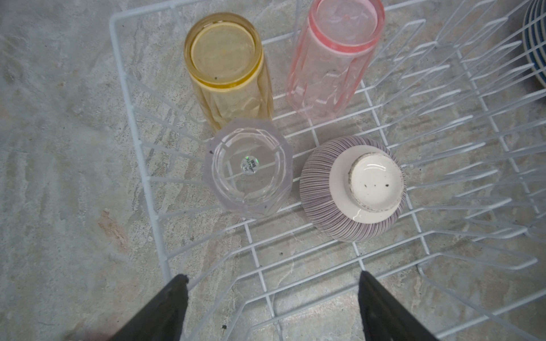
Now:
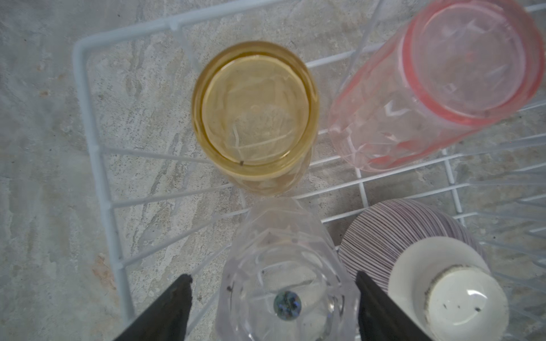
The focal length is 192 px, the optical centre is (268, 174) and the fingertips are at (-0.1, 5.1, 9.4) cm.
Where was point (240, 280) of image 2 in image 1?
[220, 149]
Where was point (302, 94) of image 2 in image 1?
[253, 41]
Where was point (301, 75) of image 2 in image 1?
[250, 31]
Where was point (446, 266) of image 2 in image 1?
[361, 155]
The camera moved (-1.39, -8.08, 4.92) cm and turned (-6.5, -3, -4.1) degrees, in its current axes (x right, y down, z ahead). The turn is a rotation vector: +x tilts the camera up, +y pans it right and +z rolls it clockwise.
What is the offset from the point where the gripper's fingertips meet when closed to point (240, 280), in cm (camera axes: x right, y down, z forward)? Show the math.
Same point in image 1: (220, 149)
Lens distortion: small
Corrected for the turn = (220, 149) rotated by (6.5, 3, 4.1) degrees = (232, 124)
Disparity in y = 124 - 280 = -156 px
Pixels from centre = 124 - 174 = -50 px
Depth = (focal length * move down - pixels from centre * move ahead) / disparity = (192 * (-8.08) - (-50) * 4.92) / (-156) = (-1551.36 - (-246)) / (-156) = -1305.36 / (-156) = 8.4 cm
Right of the camera: about -1.2 cm
Down from the camera: about 4.3 cm
From the fingertips = (right, down, depth) - fingertips = (-1.2, 4.3, 8.4) - (-0.1, 5.1, 9.4) = (-1.1, -0.8, -1.0) cm
Would closing now pinch that exact spot? maybe
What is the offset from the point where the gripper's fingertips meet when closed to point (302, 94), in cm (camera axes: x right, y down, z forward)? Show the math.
Same point in image 1: (253, 41)
Lens distortion: small, but non-square pixels can throw off triangulation
Estimated depth: about 9.2 cm
Right of the camera: about 1.6 cm
Down from the camera: about -3.6 cm
From the fingertips = (right, down, depth) - fingertips = (1.6, -3.6, 9.2) - (-0.1, 5.1, 9.4) = (1.7, -8.7, -0.2) cm
Would closing now pinch that exact spot? no
